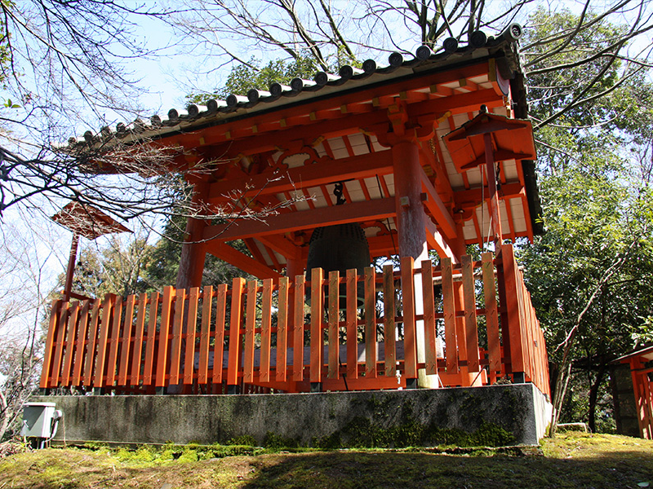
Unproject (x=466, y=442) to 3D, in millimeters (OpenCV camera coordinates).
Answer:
(1037, 1466, 3847)

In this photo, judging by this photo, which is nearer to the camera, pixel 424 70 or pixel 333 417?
pixel 333 417

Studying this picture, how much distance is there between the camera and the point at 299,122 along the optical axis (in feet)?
19.7

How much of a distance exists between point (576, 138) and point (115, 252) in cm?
1572

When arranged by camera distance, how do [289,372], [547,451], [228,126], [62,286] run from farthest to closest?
[62,286], [228,126], [289,372], [547,451]

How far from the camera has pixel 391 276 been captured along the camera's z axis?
464cm

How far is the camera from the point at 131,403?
5.04 m

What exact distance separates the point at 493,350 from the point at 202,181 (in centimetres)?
451

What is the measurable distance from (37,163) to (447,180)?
18.6ft

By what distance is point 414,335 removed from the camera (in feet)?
14.4

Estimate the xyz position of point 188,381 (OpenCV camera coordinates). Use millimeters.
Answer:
(-1353, 1345, 5126)

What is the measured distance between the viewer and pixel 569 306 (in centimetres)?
1113

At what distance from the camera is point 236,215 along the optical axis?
5217 mm

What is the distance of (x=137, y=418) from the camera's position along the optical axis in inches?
195

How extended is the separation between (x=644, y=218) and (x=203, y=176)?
9121mm

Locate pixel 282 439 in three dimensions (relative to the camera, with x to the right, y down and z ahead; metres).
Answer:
(-0.37, 1.62, 4.32)

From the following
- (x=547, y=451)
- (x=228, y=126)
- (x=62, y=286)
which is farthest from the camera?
(x=62, y=286)

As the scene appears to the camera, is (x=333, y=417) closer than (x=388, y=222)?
Yes

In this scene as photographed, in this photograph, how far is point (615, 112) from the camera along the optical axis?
16629 millimetres

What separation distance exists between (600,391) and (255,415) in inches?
524

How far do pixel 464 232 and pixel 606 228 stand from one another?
330cm

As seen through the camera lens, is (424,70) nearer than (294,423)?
No

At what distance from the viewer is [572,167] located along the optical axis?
14418 mm
